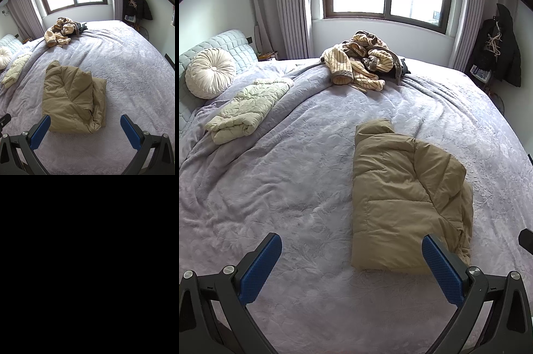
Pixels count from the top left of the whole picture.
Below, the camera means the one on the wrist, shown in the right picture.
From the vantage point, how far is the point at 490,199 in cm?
39.1

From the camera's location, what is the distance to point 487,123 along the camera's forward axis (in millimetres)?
702

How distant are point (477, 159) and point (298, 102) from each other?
2.466 feet

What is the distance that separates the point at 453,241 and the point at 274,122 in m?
0.671

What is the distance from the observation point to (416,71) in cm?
99.1

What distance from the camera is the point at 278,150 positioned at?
0.519 m

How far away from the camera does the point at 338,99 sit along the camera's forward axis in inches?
27.70

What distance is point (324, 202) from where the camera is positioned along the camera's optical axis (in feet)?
1.379

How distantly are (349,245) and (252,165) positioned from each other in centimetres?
39.8

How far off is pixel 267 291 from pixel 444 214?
16.07 inches

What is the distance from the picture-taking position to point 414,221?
260 mm

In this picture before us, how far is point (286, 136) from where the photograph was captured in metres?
0.558

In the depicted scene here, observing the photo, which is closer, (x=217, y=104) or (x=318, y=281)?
(x=318, y=281)

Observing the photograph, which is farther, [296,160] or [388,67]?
[388,67]

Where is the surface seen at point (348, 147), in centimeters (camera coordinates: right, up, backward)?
(-2.3, 9.6, -52.9)

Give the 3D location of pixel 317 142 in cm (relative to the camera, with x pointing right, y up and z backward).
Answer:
(-13.0, 11.7, -54.5)

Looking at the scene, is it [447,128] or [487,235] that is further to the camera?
[447,128]
